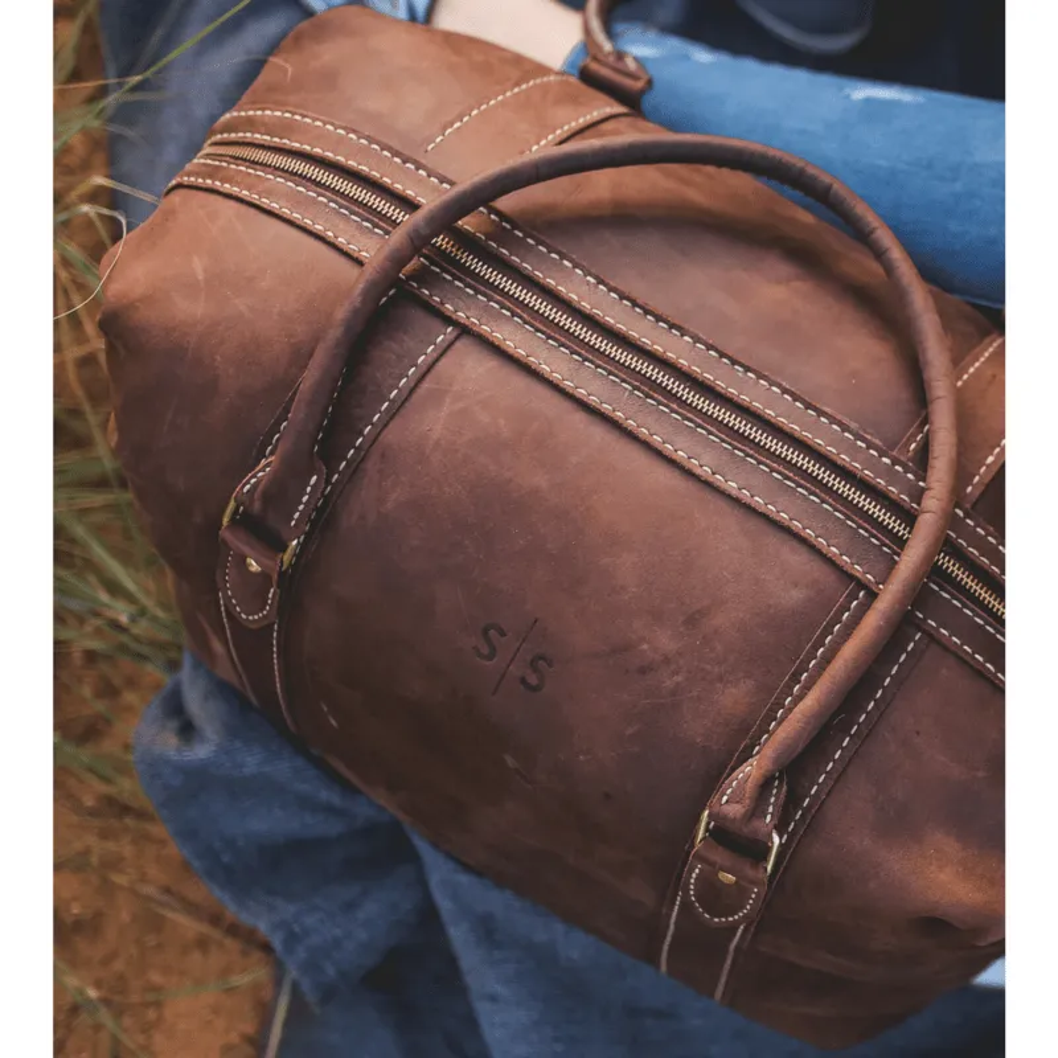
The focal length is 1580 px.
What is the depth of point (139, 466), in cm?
76.2
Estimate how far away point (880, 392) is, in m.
0.708
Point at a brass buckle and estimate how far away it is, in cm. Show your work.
Location: (771, 852)
Opposite edges: (696, 827), (778, 856)
Apparent span = √((778 - 696)² + (856 - 827)²) = 87 px
Physical span ≈ 3.8 cm
Depth = focal length · physical span / apparent span = 1580 · 3.8 / 87 = 69.0 cm
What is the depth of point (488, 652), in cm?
71.0
